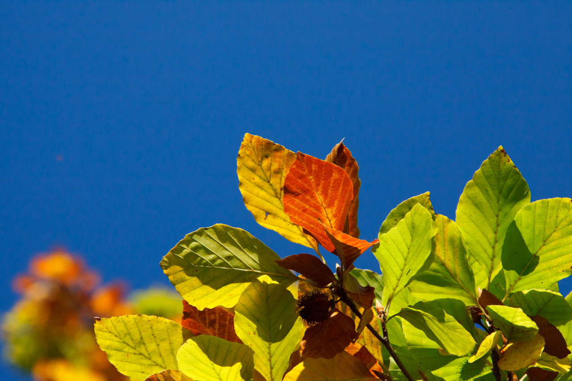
**Question:** What's the minimum gripper opening that fits around the orange-red leaf @ (317, 197)?
A. 1 cm B. 7 cm C. 4 cm D. 2 cm
**Answer:** C

**Question:** How wide should I open the fingers to get around the spiky beech nut husk? Round it.
**Answer:** 2 cm

**Question:** What gripper opening do I need for the yellow leaf @ (267, 185)?
A. 2 cm B. 6 cm C. 4 cm D. 1 cm
**Answer:** C

**Question:** distance from camera to the green leaf @ (490, 209)?
A. 35 cm B. 23 cm
**Answer:** A

**Question:** Need to know how long the green leaf @ (490, 209) is before moving on.
A. 9 cm B. 18 cm
**Answer:** A

